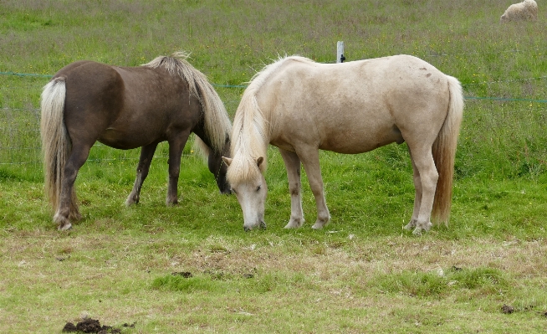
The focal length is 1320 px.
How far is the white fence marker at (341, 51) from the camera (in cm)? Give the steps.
Edge pixels: (340, 41), (340, 63)
Actual span parallel to the image plane ≈ 32.9 cm
Apparent span = 63 − 41 = 22 px
Depth = focal length × actual span ÷ apparent span = 1320 × 32.9 ÷ 22 = 1974.0 cm
